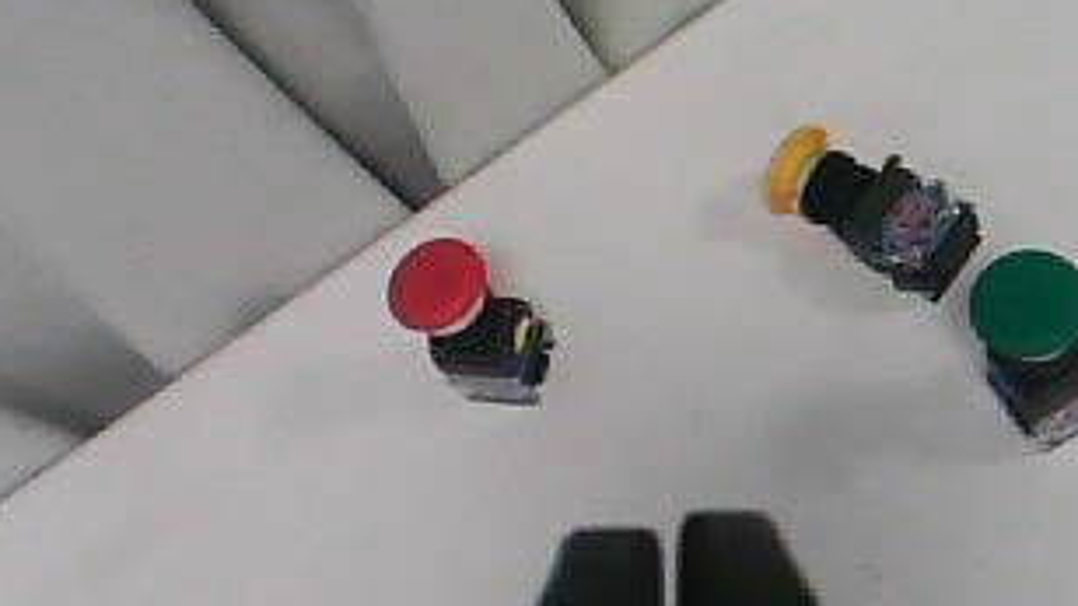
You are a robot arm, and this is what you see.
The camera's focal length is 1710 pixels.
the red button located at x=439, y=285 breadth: 0.037 metres
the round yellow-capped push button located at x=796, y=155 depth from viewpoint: 0.657 metres
